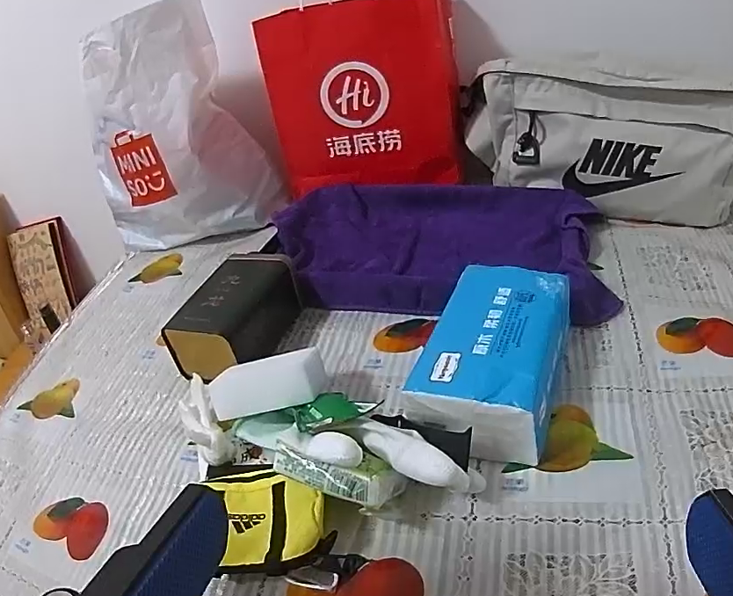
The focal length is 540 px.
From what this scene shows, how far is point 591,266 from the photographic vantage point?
1.689 ft

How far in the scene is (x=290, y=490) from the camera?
325 mm

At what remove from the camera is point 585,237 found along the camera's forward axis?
1.674 ft

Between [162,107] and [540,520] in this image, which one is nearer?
[540,520]

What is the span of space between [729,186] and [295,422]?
1.797 ft

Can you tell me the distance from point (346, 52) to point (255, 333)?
1.177 feet

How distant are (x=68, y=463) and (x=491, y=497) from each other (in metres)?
0.367

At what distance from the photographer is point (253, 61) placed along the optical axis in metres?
0.746

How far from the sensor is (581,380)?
1.286 feet

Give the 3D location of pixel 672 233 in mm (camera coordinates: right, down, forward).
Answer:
(349, -80, 549)

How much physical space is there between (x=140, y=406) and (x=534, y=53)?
65.0cm

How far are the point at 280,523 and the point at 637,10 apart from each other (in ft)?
2.421

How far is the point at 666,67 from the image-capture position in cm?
54.5

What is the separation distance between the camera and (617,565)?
10.22 inches

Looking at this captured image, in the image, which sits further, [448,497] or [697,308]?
[697,308]

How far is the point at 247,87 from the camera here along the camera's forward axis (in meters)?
0.770

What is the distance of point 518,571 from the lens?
275 mm

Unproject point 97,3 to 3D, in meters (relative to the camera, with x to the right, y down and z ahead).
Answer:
(-0.464, -0.485, 0.721)

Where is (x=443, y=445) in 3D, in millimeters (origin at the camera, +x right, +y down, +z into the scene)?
(47, 91, 324)

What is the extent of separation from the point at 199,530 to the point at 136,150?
63.3 cm

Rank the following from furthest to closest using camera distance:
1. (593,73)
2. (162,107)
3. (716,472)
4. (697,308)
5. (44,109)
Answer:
(44,109) → (162,107) → (593,73) → (697,308) → (716,472)

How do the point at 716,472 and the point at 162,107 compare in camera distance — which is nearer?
the point at 716,472

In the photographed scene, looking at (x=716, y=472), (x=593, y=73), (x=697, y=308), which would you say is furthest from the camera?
(x=593, y=73)
